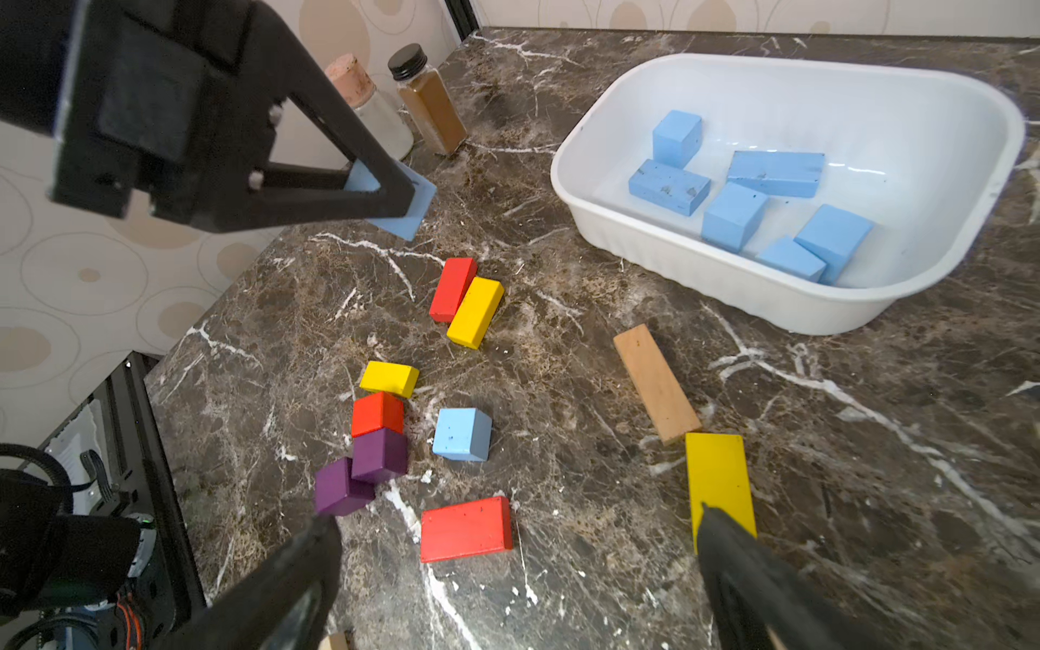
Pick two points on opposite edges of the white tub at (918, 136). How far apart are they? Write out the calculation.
Actual size ~ 17.8 cm
Edge pixels: (775, 324), (794, 61)
Size in pixels = sqrt((794 - 775)**2 + (324 - 61)**2) = 264 px
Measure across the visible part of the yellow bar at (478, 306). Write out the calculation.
Actual size ~ 6.2 cm
Edge pixels: (459, 344), (492, 280)
Size in pixels = sqrt((492 - 459)**2 + (344 - 280)**2) = 72 px
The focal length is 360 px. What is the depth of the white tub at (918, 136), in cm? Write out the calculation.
Distance from the camera = focal length * actual size / size in pixels = 360 * 17.8 / 264 = 24.3 cm
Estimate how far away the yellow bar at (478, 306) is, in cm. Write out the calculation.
Distance from the camera = focal length * actual size / size in pixels = 360 * 6.2 / 72 = 31.0 cm
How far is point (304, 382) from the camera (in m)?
0.376
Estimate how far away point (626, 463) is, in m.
0.237
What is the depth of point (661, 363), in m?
0.245
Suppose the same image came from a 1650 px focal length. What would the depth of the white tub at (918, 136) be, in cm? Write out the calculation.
Distance from the camera = focal length * actual size / size in pixels = 1650 * 17.8 / 264 = 111.2 cm
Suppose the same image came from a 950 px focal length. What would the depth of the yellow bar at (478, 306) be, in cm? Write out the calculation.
Distance from the camera = focal length * actual size / size in pixels = 950 * 6.2 / 72 = 81.8 cm
